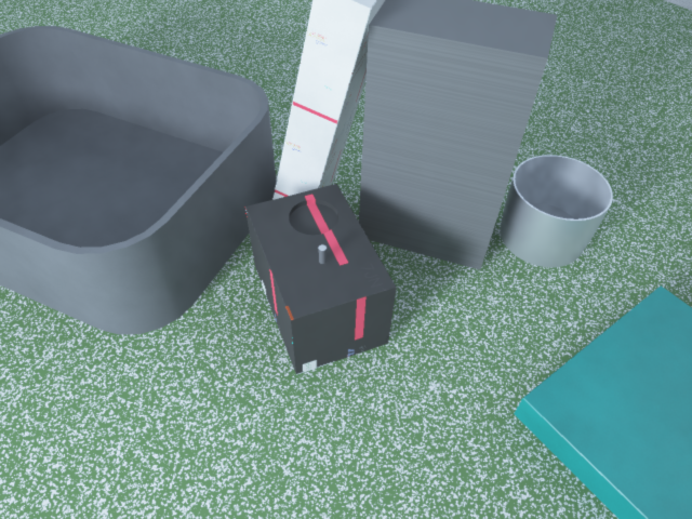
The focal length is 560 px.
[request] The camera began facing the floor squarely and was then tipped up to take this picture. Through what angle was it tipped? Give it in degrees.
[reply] 40°
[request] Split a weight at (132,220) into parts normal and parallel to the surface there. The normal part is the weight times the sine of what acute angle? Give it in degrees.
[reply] 90°
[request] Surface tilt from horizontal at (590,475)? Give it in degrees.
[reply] 90°
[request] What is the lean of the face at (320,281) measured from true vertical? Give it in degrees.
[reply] 90°
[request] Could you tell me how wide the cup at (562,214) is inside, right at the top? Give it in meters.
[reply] 0.07 metres
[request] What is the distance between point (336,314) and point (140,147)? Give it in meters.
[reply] 0.30 metres
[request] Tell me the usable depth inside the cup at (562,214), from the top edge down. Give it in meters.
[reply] 0.05 metres
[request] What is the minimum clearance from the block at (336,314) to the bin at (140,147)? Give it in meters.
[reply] 0.02 metres
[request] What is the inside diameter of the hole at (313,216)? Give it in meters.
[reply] 0.03 metres
